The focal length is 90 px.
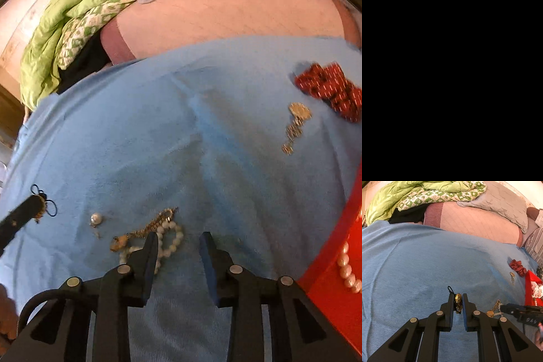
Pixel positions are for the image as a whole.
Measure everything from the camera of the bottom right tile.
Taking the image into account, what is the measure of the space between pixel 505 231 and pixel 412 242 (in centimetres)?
61.0

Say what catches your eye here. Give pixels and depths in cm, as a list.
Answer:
- blue blanket (417, 264): 22.4 cm
- gold pendant (458, 301): 11.1 cm

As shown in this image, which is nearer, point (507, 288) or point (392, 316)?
point (392, 316)

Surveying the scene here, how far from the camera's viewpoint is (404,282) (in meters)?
0.178

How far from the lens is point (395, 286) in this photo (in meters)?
0.166

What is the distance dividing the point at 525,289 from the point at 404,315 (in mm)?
403

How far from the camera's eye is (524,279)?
11.34 inches

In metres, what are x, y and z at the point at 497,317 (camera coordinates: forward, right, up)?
(0.162, 0.106, -0.110)

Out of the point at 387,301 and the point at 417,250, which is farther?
the point at 417,250

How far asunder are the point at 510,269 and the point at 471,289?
23.0 cm

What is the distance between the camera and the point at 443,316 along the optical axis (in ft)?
0.247

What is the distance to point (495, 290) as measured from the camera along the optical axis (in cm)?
21.8

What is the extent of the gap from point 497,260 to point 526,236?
600 millimetres

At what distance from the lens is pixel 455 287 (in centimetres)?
20.1

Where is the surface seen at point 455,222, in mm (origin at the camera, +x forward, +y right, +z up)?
(439, 14, 283)

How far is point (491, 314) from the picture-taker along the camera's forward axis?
0.162m

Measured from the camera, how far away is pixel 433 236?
0.354 m

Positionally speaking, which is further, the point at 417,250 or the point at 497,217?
the point at 497,217
